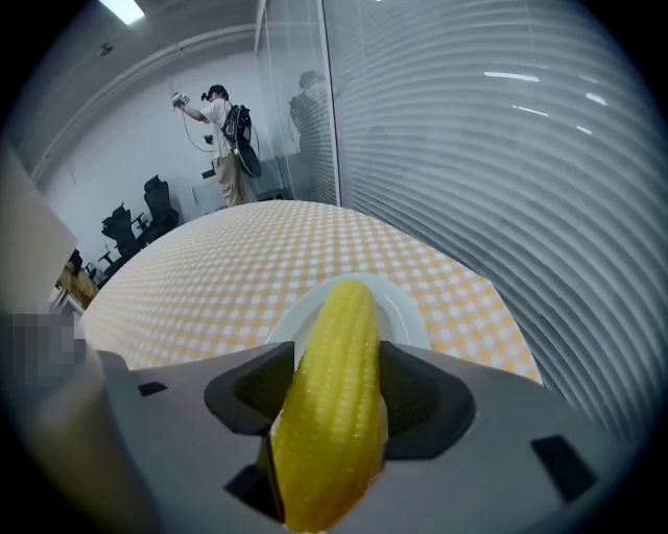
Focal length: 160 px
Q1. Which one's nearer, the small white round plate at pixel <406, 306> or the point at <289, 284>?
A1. small white round plate at pixel <406, 306>

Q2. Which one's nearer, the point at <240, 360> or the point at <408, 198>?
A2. point at <240, 360>

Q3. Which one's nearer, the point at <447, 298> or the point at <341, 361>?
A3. point at <341, 361>

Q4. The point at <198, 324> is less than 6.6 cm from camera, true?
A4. No.

